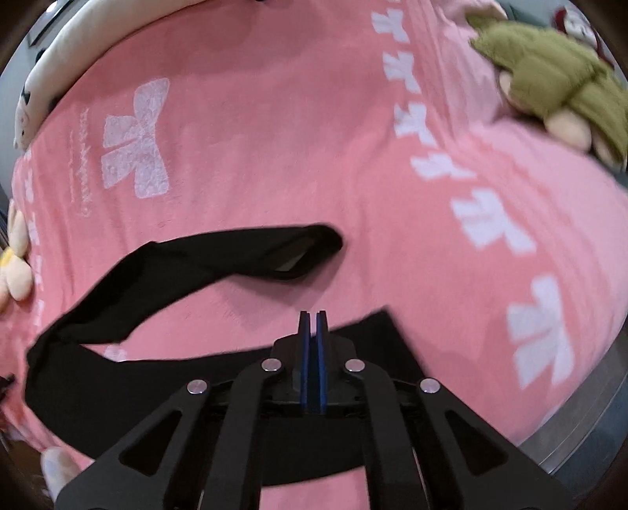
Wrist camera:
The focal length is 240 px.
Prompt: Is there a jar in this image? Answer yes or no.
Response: no

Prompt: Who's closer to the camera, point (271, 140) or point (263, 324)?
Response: point (263, 324)

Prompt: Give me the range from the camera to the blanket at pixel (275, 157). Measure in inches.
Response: 14.9 inches

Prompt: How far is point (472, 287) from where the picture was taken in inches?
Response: 6.7 inches

